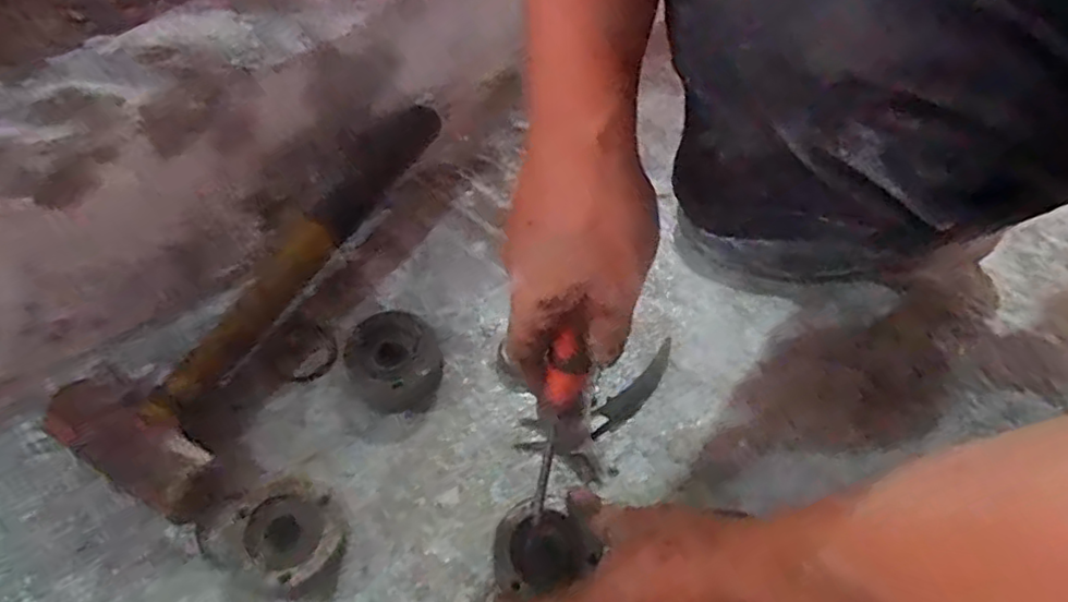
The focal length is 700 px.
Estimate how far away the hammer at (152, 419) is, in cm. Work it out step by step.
Edge pixels: (426, 105), (162, 514)
True span across the view ≈ 37.5 cm
Span in pixels = √((426 − 162)² + (514 − 105)²) = 487 px
Depth = focal length × true span / span in pixels = 700 × 37.5 / 487 = 53.9 cm
